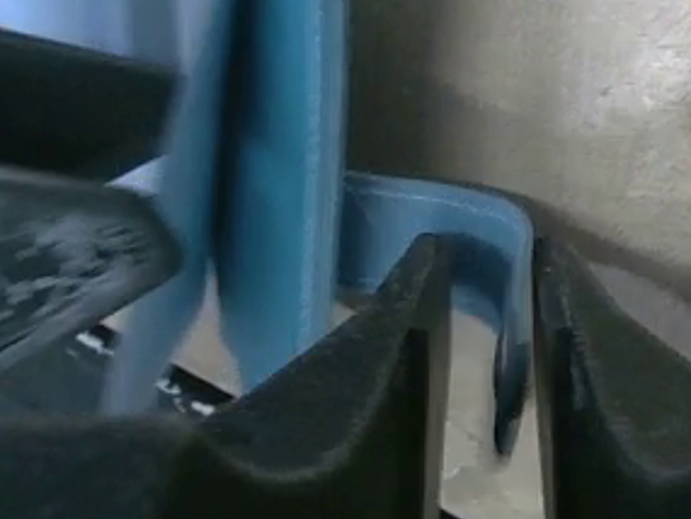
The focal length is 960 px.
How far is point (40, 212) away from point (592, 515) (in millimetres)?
80

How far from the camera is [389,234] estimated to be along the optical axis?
0.173m

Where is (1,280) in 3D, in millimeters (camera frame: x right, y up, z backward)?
(-44, -2, -132)

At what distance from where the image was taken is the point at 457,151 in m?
0.166

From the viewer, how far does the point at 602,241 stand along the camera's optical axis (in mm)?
151

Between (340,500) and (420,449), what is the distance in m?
0.053

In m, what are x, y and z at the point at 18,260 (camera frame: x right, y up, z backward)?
(-0.041, 0.000, -0.131)

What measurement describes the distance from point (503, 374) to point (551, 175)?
0.042 meters

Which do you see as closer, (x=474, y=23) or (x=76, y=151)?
(x=474, y=23)

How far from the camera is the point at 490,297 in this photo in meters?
0.166

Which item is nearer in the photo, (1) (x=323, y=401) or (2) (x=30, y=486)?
(2) (x=30, y=486)

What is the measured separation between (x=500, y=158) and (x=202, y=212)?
54 mm

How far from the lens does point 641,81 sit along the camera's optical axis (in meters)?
0.133

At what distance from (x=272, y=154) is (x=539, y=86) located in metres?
0.044

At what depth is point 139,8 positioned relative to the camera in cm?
19.9

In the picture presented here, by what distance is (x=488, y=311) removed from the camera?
17.0 centimetres

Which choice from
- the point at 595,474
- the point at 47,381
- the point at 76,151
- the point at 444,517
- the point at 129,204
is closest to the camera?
the point at 595,474

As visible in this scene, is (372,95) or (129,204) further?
(372,95)

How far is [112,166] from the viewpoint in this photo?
183 millimetres

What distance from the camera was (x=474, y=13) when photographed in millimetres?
150

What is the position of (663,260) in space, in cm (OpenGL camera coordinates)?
(4.9, 0.0, -14.3)

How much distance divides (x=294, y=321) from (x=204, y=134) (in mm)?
37

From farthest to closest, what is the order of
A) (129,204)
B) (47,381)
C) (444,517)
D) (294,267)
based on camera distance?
(47,381), (444,517), (294,267), (129,204)
